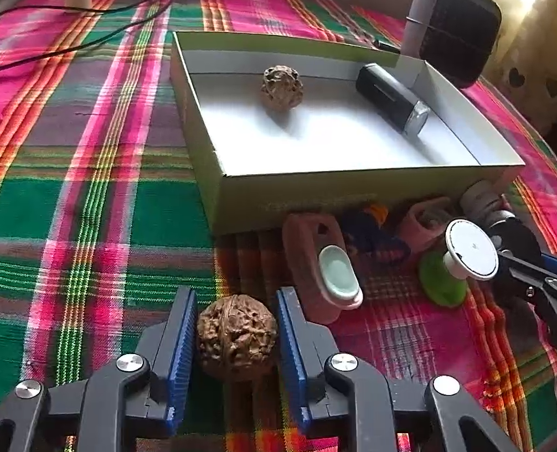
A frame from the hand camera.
Question: is the dark cylinder near [393, 99] nearer to camera compared to the box near [352, 189]
Answer: No.

Question: How far back is the surface at [137, 245] relative to the surface at [226, 309], as seen by the camera? Answer in a sentence.
Answer: The surface at [137, 245] is more remote from the camera than the surface at [226, 309] by 27 mm.

Question: Taking depth into account, what's the distance between the box near [352, 189] and the dark cylinder near [393, 99]? Answer in a sentence.
Answer: Taking depth into account, the box near [352, 189] and the dark cylinder near [393, 99] are 132 mm apart.

Question: Is it the case that the surface at [144, 174] is closer to the camera than the surface at [167, 60]?
Answer: Yes.

Question: Give me the range from the camera to the surface at [379, 256]. Answer in a sentence.
Answer: By my estimate, the surface at [379, 256] is 157 mm from the camera.

Question: Give me the range from the camera to the surface at [458, 37]. Answer in a sentence.
Answer: In this image, the depth of the surface at [458, 37] is roughly 311 mm.

Question: From this vantage point, how far off is the surface at [300, 440]? Answer in a sentence.
Answer: The range from the camera to the surface at [300, 440] is 106 mm.

